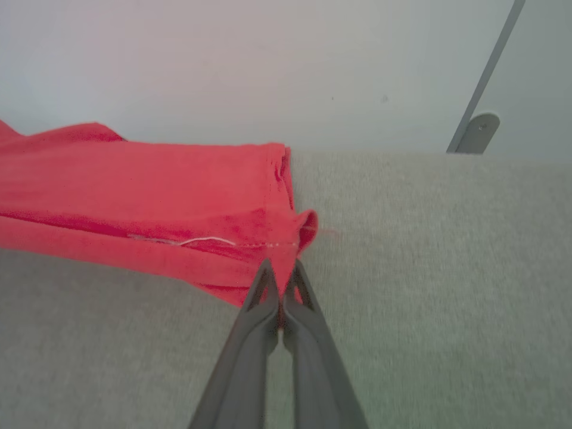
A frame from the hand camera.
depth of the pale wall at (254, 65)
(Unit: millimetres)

336 millimetres

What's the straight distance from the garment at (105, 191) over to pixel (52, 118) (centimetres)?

30.6 centimetres

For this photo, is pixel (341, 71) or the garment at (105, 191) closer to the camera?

The garment at (105, 191)

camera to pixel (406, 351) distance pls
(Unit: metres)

0.170 metres

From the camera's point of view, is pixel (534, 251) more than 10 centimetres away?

Yes

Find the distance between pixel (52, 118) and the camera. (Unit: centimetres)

40.8 centimetres

